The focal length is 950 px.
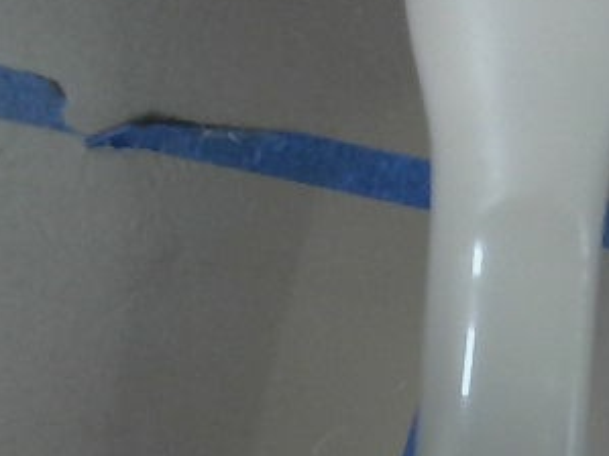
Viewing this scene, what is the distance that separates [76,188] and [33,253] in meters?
0.017

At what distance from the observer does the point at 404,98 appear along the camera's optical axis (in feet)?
0.570

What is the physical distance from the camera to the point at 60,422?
0.683 feet

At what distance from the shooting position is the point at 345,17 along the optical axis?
0.554 feet

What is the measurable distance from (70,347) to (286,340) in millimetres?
44

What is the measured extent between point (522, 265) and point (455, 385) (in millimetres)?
19

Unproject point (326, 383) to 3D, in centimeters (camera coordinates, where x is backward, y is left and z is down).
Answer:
(-20.0, -0.5, 3.3)

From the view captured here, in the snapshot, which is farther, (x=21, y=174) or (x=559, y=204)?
(x=21, y=174)

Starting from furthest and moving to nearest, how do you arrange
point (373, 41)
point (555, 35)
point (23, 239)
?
point (23, 239), point (373, 41), point (555, 35)

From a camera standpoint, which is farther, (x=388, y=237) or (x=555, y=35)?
(x=388, y=237)

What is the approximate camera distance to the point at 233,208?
185mm

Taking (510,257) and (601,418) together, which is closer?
(510,257)

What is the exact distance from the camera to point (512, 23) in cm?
11.4

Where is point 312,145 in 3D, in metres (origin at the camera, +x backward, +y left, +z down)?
(-0.179, -0.002, -0.015)

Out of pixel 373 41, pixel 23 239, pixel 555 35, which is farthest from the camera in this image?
pixel 23 239

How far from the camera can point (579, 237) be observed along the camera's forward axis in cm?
12.4

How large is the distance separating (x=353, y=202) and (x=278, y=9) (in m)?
0.039

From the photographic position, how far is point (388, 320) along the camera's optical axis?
19.3 cm

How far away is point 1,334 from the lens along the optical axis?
200 mm

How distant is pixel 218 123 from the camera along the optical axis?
7.03 inches

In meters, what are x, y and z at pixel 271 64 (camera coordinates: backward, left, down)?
(-0.173, 0.006, -0.030)

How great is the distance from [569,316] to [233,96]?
0.079 m

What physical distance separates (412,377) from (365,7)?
78 millimetres
